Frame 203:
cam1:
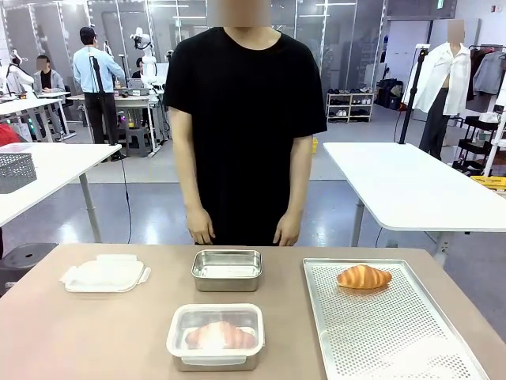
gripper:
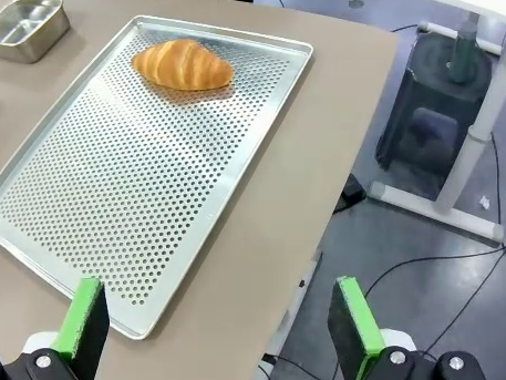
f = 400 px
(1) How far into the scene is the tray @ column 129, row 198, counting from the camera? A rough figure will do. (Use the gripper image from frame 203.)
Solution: 43 centimetres
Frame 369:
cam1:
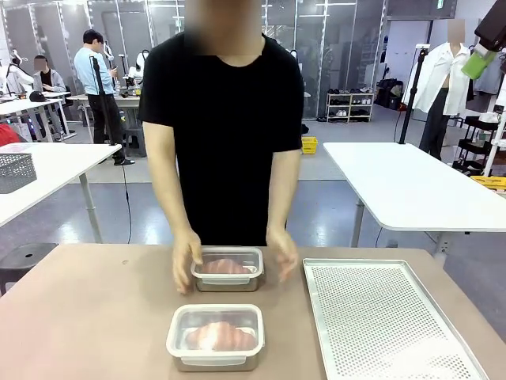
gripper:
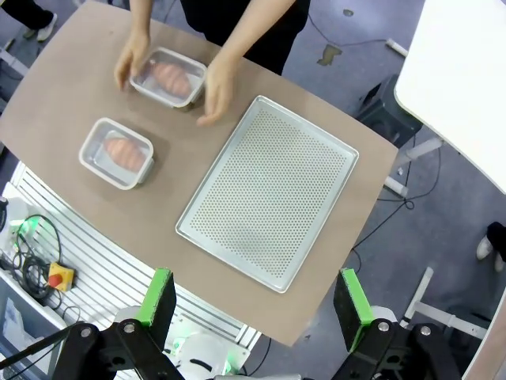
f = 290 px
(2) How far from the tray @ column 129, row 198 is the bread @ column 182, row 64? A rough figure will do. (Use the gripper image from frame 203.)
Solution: 18 centimetres
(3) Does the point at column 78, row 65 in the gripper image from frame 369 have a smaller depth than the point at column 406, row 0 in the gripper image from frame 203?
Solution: Yes
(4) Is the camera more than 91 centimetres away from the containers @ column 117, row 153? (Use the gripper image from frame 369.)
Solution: No
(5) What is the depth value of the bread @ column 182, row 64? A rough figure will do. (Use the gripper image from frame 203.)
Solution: 47 centimetres
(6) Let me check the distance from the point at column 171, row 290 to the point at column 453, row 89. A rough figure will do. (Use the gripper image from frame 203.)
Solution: 101 centimetres
